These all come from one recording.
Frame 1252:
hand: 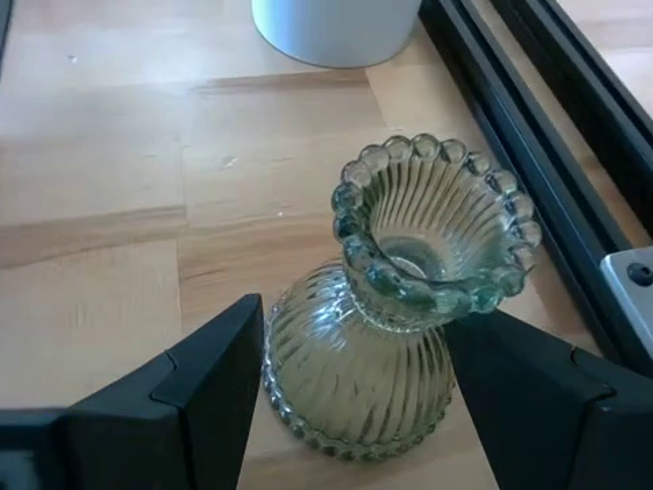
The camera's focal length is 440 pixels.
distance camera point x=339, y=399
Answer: approximately 0.124 m
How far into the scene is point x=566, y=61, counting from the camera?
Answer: approximately 0.232 m
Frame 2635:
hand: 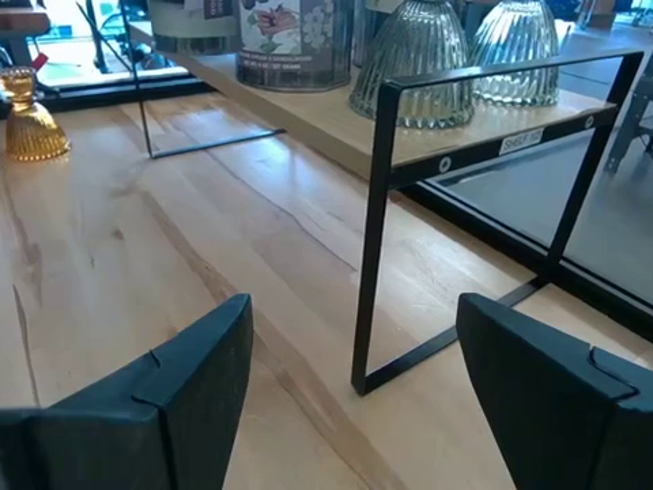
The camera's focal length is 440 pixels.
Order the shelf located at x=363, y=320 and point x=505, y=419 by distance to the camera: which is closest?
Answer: point x=505, y=419
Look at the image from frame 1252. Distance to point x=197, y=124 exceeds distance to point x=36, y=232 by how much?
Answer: approximately 0.035 m
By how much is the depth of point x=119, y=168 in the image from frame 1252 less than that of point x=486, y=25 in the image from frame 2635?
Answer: 0.076 m
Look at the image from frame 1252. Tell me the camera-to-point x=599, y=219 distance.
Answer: approximately 0.175 m
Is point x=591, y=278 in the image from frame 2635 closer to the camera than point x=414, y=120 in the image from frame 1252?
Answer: no
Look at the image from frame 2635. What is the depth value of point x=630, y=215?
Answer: approximately 2.113 m
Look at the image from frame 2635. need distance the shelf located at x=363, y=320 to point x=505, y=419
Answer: approximately 0.145 m
